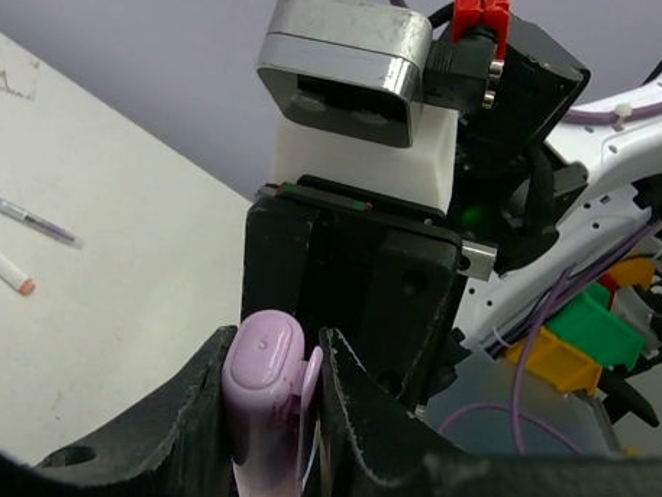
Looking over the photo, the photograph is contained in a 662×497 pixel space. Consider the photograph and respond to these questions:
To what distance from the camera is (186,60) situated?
0.71 meters

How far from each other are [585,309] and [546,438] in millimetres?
192

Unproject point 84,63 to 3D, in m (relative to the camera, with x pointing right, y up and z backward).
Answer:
(-0.323, 0.243, -0.725)

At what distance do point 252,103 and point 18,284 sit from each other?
399mm

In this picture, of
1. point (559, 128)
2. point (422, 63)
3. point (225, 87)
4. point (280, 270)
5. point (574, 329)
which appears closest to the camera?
point (422, 63)

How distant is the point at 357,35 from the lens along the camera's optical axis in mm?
135

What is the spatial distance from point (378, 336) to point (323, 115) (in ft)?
0.22

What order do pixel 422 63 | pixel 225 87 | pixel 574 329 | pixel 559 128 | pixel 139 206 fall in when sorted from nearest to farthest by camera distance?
pixel 422 63 < pixel 559 128 < pixel 139 206 < pixel 225 87 < pixel 574 329

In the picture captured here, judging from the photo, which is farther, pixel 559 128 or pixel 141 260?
pixel 141 260

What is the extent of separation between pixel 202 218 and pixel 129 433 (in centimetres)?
60.0

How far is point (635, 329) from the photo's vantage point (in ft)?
2.80

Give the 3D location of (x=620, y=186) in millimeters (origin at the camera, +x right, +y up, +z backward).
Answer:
(186, 40, -365)

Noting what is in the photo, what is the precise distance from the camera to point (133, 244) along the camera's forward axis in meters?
0.56

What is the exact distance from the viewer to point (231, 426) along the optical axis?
4.47 inches

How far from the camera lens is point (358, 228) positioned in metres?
0.17

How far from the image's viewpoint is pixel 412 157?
173 millimetres

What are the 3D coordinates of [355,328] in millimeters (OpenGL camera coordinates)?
(7, -24, -174)

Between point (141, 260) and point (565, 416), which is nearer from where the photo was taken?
point (141, 260)

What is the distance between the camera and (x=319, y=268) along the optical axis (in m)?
0.18

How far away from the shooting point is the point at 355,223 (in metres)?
0.17

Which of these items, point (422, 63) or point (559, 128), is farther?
point (559, 128)

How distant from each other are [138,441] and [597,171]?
12.79 inches

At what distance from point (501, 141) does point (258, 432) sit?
0.16m
